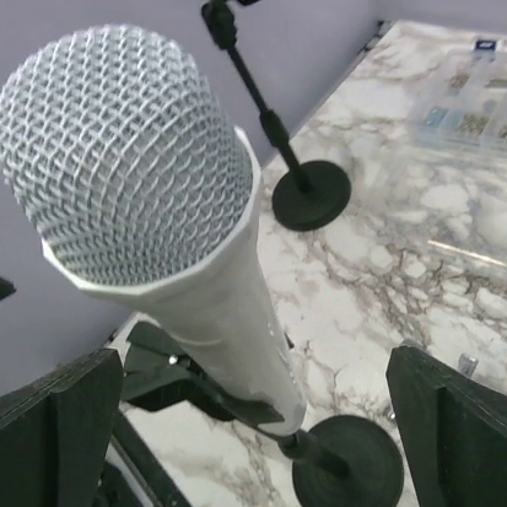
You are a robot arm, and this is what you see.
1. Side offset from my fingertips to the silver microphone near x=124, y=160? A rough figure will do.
2cm to the left
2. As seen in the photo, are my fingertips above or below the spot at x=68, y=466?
above
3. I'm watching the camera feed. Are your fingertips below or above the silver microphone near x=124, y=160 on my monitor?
below
